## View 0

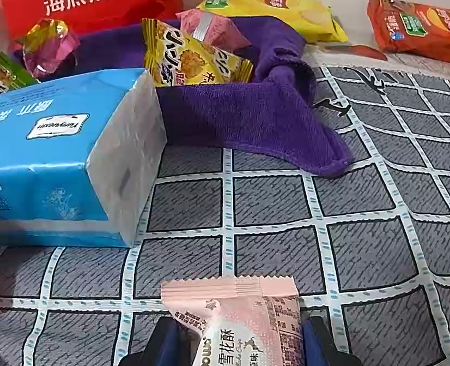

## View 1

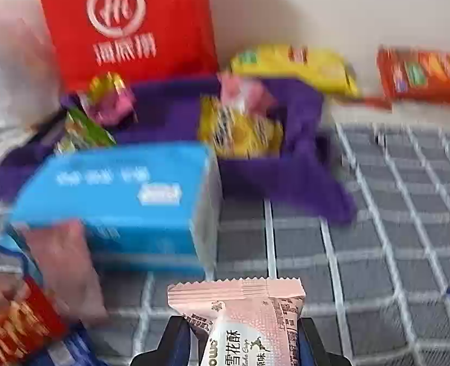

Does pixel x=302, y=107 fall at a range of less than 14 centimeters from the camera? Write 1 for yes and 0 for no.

0

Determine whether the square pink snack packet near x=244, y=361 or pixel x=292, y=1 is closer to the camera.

square pink snack packet near x=244, y=361

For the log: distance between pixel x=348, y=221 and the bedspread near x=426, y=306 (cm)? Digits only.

9.1

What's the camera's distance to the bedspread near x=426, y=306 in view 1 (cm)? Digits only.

17.7

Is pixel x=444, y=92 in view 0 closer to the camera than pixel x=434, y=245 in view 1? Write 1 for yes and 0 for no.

0

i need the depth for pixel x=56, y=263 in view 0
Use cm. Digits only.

14.4

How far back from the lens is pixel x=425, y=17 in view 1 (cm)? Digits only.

44.9

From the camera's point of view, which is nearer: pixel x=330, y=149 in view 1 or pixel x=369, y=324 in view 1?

pixel x=369, y=324 in view 1

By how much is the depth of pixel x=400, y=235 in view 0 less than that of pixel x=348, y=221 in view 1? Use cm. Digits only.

10.9

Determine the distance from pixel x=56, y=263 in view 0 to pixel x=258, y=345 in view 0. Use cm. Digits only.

10.6

